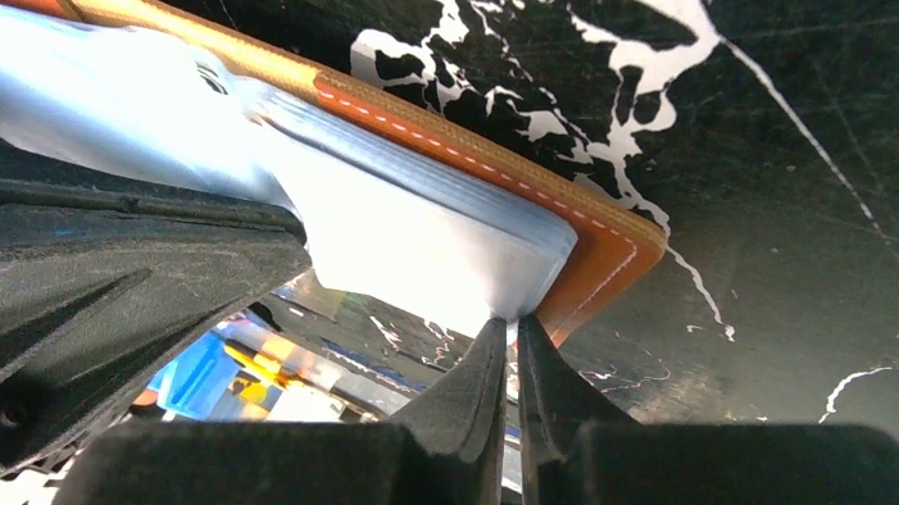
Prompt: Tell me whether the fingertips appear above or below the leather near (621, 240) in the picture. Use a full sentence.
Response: The fingertips appear below the leather near (621, 240) in the picture.

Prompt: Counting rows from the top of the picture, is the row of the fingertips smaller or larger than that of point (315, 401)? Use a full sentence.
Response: The row number is smaller for the fingertips.

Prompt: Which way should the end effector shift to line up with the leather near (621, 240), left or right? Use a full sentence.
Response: To bring the tool in line with the leather near (621, 240), nudge it right.

